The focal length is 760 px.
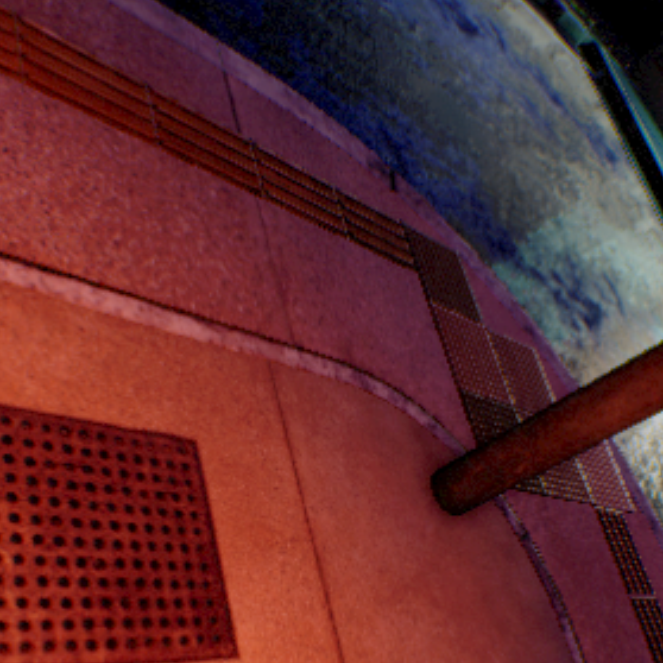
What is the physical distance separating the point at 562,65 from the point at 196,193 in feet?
30.9

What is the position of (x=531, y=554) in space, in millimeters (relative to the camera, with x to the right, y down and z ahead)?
(883, 993, 3243)

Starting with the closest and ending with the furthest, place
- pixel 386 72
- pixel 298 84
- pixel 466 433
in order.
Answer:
pixel 466 433 → pixel 298 84 → pixel 386 72

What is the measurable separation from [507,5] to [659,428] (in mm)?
6290

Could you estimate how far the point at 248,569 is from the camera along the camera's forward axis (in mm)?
2081

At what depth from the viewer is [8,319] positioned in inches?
79.6

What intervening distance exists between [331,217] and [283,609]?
6.58 feet

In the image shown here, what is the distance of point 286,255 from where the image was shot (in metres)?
3.17

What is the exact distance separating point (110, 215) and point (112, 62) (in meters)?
0.79

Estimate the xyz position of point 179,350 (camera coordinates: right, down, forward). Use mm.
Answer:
(-477, 77, 2413)

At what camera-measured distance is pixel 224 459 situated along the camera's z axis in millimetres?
2271

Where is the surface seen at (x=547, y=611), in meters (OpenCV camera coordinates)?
(0.93, 1.20, 3.08)

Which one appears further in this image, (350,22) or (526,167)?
(526,167)

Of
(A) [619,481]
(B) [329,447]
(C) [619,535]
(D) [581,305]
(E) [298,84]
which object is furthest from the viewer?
(D) [581,305]

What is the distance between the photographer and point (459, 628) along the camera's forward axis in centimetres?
260

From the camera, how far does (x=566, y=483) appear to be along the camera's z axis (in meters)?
3.88

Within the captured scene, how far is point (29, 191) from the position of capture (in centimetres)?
235

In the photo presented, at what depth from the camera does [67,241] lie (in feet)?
7.69

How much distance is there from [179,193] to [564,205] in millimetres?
5490

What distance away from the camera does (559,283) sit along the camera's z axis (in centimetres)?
628

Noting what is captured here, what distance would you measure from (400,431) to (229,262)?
36.6 inches

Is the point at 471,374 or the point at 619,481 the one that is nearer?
the point at 471,374

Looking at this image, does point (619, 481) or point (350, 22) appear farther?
point (350, 22)
